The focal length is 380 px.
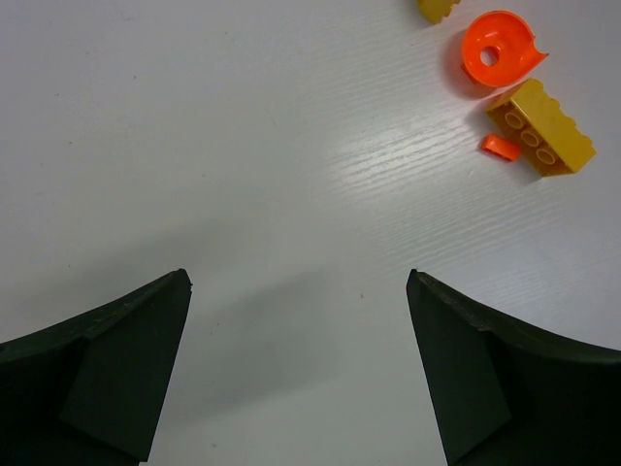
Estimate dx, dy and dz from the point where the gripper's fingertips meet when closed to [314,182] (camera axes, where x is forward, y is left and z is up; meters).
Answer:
(0.106, -0.007, 0.053)

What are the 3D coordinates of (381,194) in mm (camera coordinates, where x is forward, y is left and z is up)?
(258, -46, 26)

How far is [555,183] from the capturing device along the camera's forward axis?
264 millimetres

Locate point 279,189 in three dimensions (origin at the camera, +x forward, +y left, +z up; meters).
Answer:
(0.254, 0.023, 0.029)

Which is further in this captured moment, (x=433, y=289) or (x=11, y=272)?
(x=11, y=272)

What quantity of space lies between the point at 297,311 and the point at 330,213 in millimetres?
70

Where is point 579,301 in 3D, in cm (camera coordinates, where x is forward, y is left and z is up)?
(27.1, -19.1, -4.9)

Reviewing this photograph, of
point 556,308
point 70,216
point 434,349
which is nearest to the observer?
point 434,349

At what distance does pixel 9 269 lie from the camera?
24.7 cm

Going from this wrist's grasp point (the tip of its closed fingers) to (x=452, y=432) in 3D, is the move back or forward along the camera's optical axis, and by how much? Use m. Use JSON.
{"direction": "back", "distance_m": 0.044}

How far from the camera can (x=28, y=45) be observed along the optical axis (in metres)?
0.239

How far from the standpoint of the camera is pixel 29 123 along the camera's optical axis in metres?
0.242

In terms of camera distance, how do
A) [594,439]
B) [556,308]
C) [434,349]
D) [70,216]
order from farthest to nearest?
[556,308] → [70,216] → [434,349] → [594,439]

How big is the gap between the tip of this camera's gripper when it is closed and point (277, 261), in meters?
0.109

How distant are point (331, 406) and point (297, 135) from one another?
188 mm

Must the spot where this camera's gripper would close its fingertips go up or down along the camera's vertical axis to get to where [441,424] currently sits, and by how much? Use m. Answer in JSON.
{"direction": "down", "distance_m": 0.039}

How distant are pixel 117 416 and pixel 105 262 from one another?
18.0 cm

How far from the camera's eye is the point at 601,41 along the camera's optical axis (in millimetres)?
260

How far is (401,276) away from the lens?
262 millimetres

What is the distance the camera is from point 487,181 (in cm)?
26.1

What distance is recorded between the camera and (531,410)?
6.7cm

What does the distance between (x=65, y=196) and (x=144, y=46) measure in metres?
0.110

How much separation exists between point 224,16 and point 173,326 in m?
0.206

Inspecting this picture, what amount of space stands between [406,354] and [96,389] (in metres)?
0.218

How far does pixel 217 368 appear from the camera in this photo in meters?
0.259

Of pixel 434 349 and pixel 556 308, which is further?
pixel 556 308
